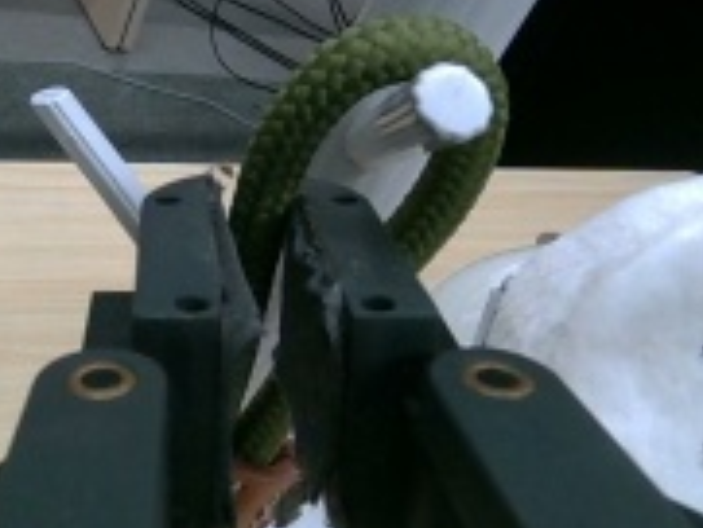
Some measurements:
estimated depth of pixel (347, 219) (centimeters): 10.1
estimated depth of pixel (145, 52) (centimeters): 175.7
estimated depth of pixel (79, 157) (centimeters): 14.3
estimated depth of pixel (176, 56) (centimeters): 180.7
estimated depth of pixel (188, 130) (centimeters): 165.4
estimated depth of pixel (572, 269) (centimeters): 22.7
